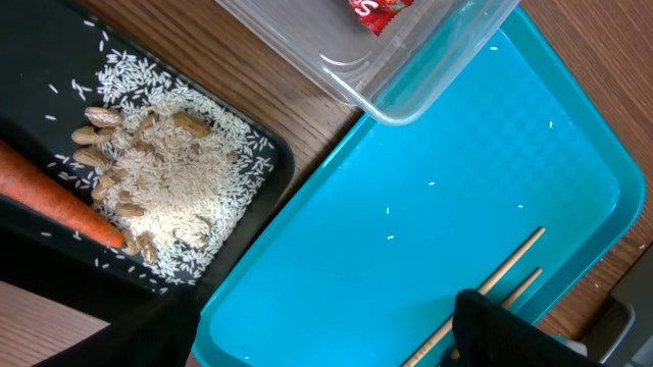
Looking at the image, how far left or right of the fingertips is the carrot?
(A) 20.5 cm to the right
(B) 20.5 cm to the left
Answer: B
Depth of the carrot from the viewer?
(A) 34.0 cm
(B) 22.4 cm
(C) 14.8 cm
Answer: B
